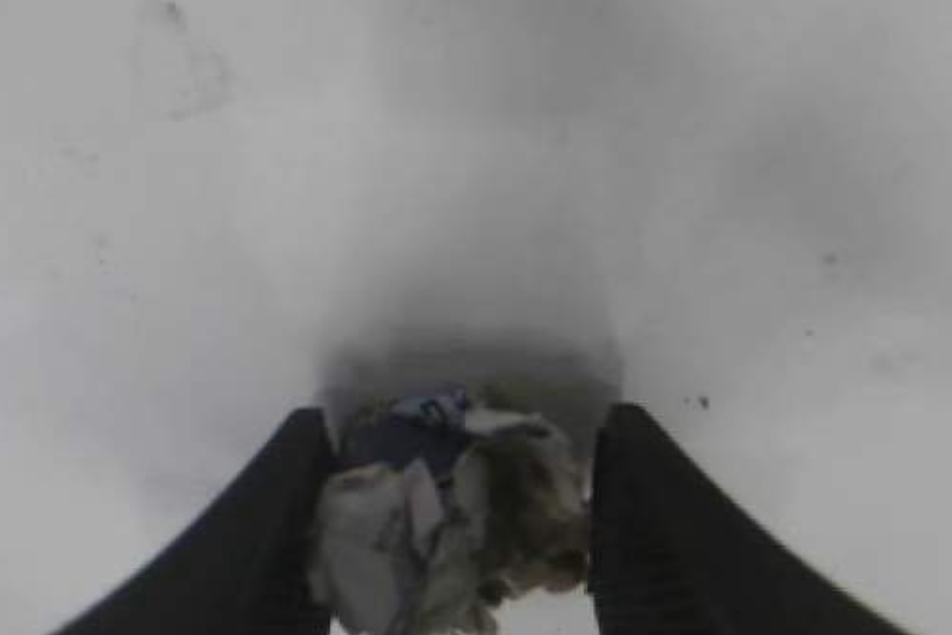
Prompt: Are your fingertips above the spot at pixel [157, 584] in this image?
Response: yes

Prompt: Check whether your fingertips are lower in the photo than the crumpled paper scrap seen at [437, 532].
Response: no

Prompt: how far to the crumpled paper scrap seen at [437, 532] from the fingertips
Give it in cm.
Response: around 1.9 cm

